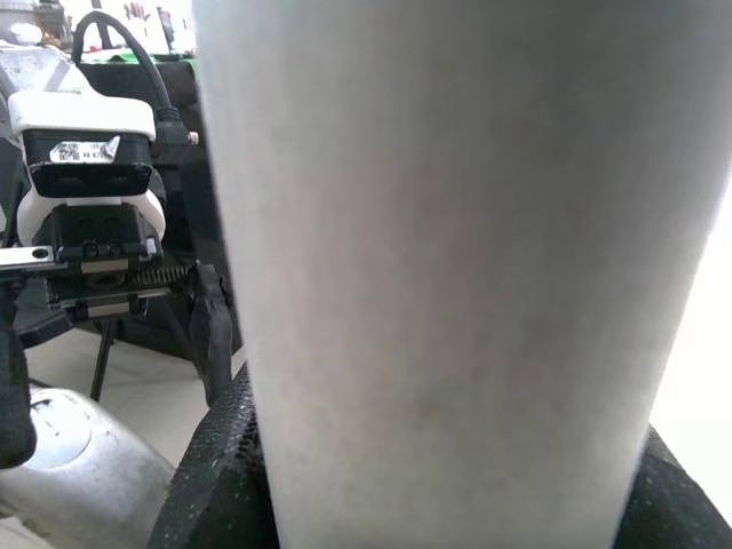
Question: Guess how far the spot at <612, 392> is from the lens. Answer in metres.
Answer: 0.053 metres

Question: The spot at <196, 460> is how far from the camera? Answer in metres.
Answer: 0.062 metres

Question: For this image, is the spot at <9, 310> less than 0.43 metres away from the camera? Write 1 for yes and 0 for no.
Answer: 1

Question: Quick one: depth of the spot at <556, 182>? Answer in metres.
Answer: 0.043 metres

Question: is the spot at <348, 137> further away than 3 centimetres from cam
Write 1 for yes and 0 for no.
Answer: 1

